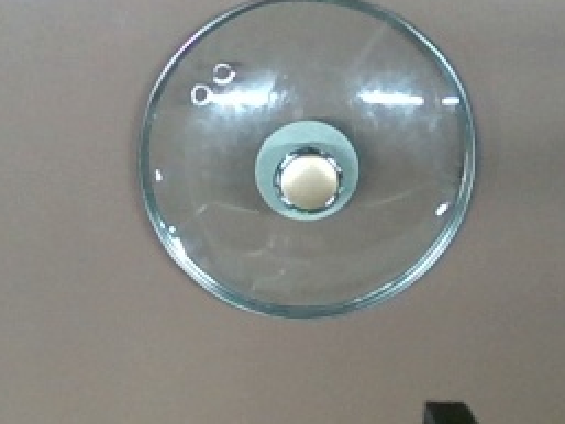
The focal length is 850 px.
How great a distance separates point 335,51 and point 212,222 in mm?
154

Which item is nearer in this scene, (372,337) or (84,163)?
(84,163)

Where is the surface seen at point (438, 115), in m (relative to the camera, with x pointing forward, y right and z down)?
(0.614, 0.111, -0.070)

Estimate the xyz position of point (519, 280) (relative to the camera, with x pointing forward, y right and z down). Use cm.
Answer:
(65.5, 17.6, 4.9)

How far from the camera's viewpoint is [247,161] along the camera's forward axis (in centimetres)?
61.8

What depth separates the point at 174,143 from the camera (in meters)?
0.612

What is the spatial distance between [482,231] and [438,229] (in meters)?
0.033

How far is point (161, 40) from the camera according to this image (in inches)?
23.19

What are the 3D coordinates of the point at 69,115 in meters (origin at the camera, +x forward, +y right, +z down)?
(0.602, -0.154, -0.070)

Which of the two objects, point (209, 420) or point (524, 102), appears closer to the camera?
point (524, 102)

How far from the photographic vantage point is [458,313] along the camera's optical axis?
2.169 ft

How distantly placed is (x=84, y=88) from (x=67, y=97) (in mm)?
14

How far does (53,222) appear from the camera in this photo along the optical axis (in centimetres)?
62.6

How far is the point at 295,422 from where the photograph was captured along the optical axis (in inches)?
26.88

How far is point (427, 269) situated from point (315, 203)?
0.414ft

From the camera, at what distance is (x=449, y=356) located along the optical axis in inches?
26.42

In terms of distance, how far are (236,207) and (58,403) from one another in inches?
8.33

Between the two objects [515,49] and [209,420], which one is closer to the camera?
[515,49]

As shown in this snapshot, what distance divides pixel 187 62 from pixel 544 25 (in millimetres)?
251

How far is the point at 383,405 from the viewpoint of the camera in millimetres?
681

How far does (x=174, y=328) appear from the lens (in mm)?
655
